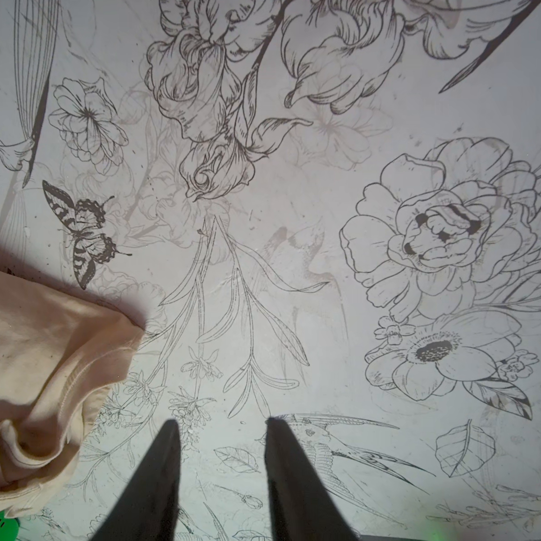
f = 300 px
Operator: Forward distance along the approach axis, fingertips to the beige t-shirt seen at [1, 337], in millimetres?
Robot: 137 millimetres.
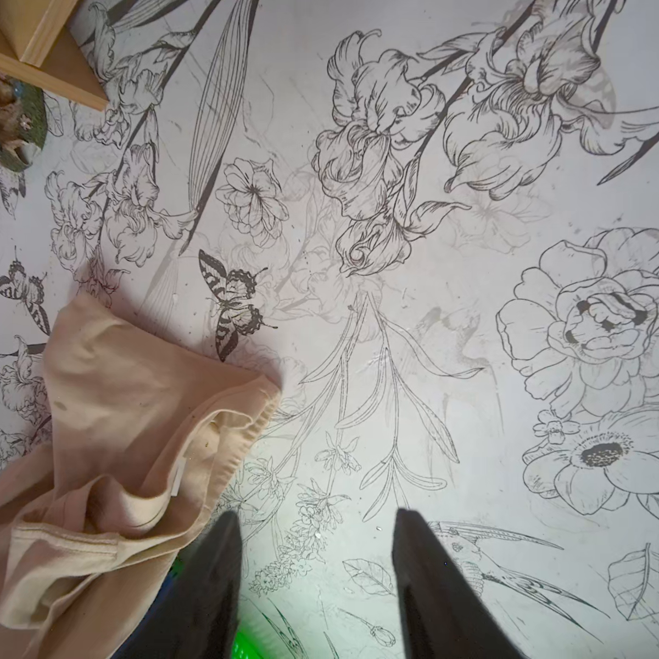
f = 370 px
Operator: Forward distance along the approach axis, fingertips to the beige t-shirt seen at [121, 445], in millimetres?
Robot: 165 millimetres.
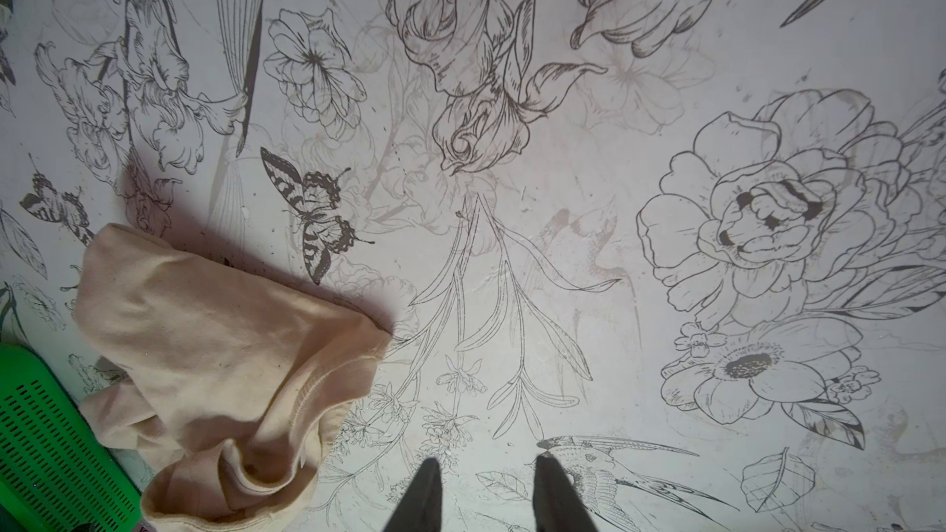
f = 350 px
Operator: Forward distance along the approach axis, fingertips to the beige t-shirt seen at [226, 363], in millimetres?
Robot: 128 millimetres.
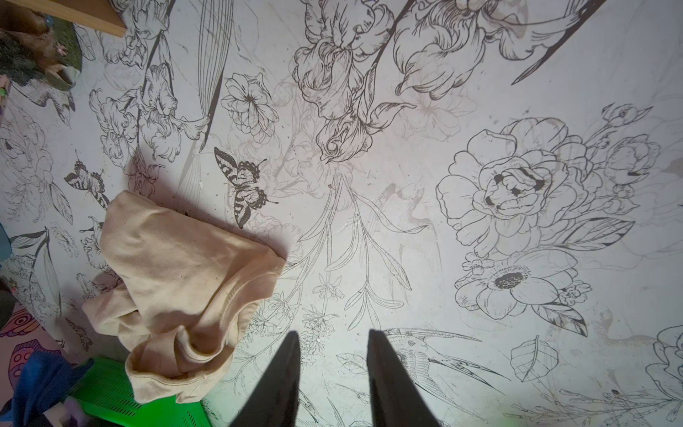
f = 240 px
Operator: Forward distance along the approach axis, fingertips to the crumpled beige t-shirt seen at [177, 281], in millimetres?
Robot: 144 millimetres.
